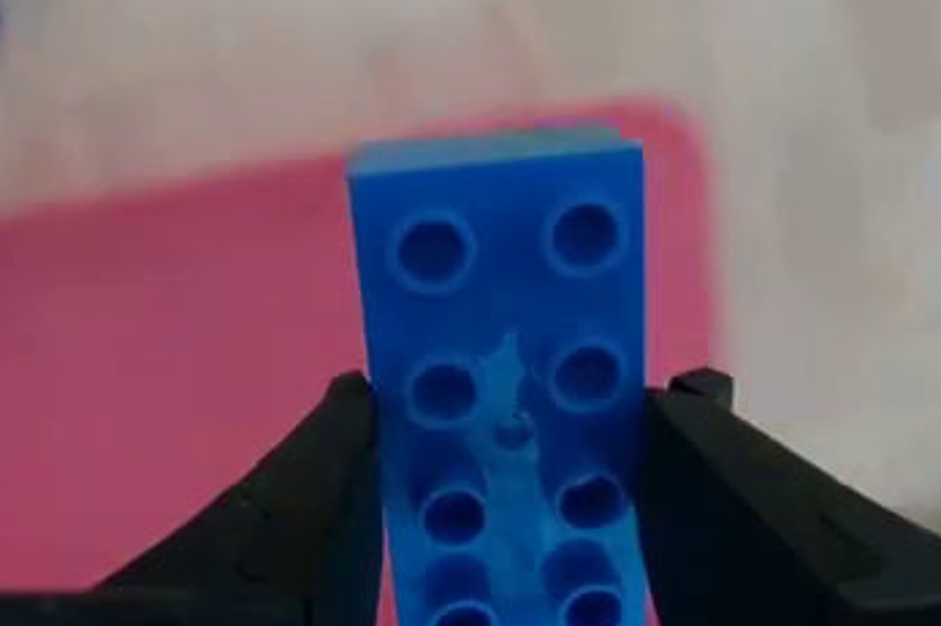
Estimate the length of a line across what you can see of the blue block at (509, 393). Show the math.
Physical size ≈ 2.9 cm
Opposite edges: (374, 403), (644, 384)
Apparent size = √((644 − 374)² + (403 − 384)²) = 271 px
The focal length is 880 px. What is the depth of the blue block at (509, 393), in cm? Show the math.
Distance from the camera = focal length × physical size / apparent size = 880 × 2.9 / 271 = 9.4 cm
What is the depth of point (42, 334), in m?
0.253
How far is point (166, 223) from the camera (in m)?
0.250
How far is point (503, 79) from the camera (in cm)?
25.1
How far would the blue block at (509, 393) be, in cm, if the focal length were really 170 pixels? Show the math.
Distance from the camera = focal length × physical size / apparent size = 170 × 2.9 / 271 = 1.8 cm
